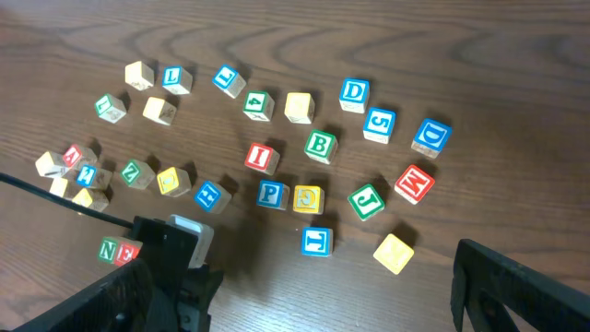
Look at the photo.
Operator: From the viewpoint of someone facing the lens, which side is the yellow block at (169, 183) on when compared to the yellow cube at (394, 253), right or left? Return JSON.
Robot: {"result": "right"}
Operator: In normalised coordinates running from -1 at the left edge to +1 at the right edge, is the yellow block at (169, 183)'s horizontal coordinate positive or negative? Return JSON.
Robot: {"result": "negative"}
